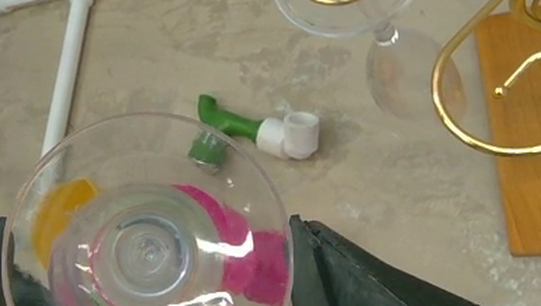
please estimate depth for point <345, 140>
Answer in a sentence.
That's 24.7 inches.
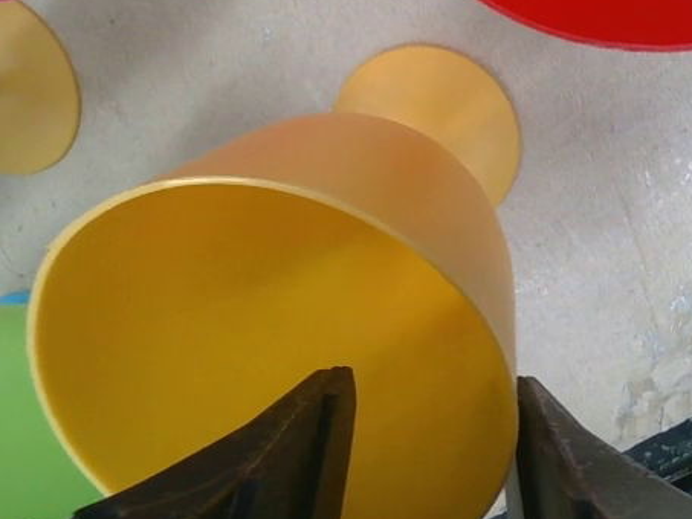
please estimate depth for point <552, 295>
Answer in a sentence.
That's 10.6 inches.
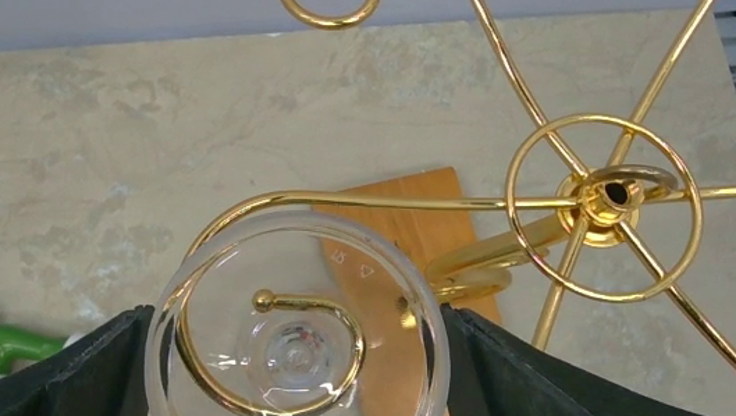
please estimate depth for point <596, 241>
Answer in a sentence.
That's 7.4 inches.
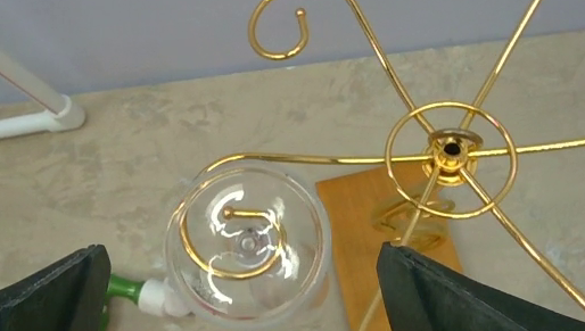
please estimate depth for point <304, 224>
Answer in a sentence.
That's 8.1 inches.
